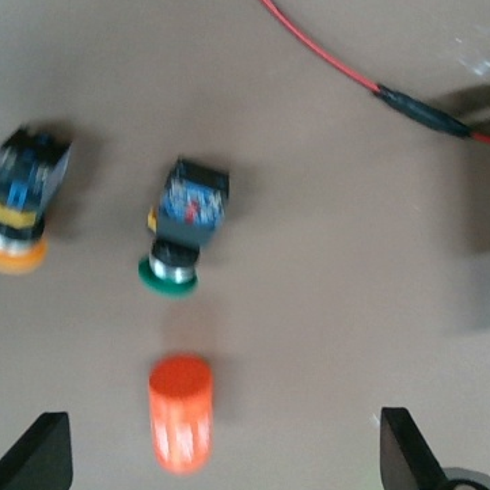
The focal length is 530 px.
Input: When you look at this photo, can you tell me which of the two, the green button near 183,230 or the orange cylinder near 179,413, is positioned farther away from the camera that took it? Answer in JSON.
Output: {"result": "orange cylinder"}
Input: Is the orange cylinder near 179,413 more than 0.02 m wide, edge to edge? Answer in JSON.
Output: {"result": true}
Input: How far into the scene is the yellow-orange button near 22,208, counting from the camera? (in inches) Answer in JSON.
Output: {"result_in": 11.2}
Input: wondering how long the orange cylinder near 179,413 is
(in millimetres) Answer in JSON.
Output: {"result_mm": 94}
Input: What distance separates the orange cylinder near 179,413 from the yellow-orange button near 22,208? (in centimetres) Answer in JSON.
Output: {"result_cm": 17.7}
